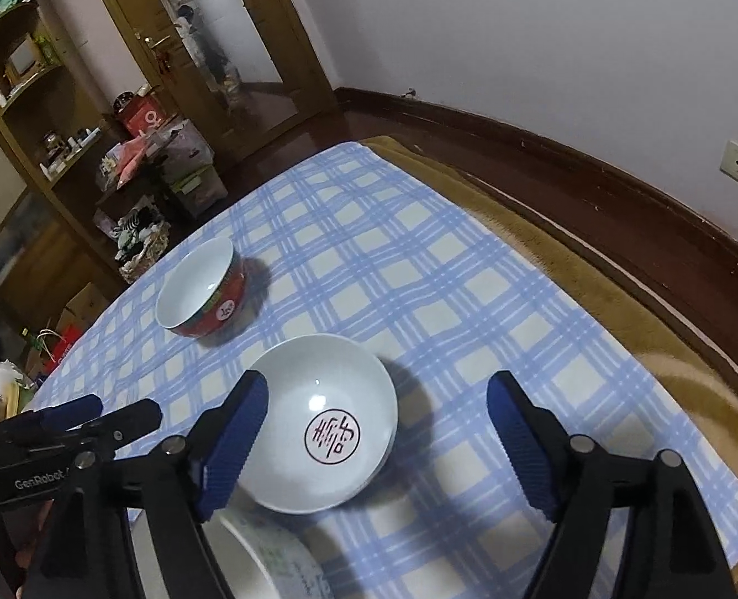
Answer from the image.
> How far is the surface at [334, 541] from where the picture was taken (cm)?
It's 17.8 cm away.
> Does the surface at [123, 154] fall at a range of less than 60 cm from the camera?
Nope
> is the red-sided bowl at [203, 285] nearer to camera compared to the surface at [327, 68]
Yep
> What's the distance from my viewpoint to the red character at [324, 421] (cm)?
23.1 cm from the camera.
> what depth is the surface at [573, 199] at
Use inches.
Close to 33.6 in.
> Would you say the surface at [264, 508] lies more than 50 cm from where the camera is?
Nope
